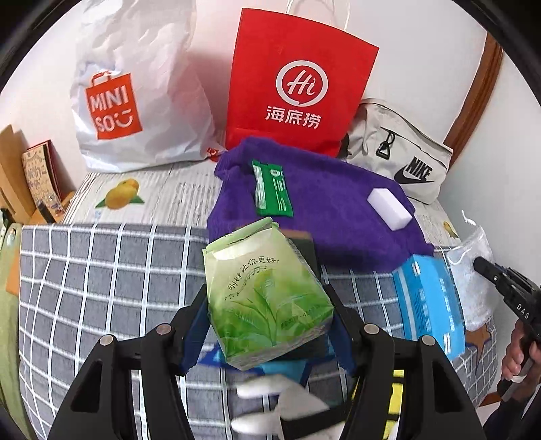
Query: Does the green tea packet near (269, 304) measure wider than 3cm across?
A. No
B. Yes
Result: B
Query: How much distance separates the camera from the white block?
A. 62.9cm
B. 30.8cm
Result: B
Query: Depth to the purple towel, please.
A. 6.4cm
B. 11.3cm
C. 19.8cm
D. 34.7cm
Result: D
